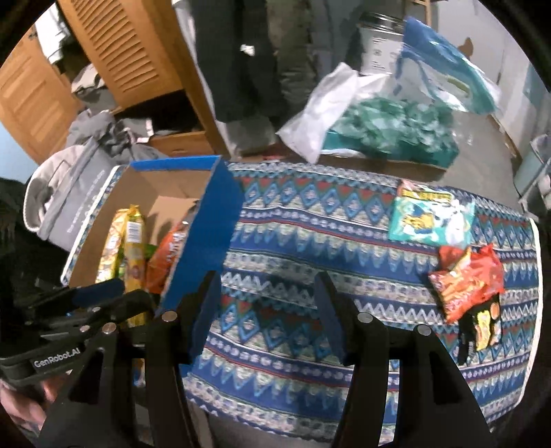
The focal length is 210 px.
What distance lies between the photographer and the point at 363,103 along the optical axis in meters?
0.36

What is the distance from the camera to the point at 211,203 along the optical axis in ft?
0.85

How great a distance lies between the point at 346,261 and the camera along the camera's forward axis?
27.7 centimetres

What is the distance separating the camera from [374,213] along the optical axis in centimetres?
29.8

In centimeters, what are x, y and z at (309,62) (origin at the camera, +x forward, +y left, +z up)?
(35.9, -9.2, 34.6)

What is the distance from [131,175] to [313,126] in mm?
392

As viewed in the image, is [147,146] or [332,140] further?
[147,146]

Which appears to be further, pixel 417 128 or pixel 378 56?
pixel 378 56

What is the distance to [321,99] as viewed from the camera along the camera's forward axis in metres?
0.40

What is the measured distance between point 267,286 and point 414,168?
428mm

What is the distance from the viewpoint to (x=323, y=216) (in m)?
0.31

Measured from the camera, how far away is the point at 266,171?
14.64 inches

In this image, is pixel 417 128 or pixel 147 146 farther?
pixel 147 146

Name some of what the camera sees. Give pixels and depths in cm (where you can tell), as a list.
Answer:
- red-orange crinkly snack bag (468, 279)
- teal flat snack packet (430, 220): 25.0 cm
- blue zigzag-patterned tablecloth (310, 220): 30.6 cm

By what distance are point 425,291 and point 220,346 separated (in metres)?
0.30

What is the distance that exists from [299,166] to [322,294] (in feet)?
0.92

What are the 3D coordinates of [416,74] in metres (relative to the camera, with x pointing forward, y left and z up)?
(0.262, -0.295, 0.291)

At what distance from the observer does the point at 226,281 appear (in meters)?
0.30
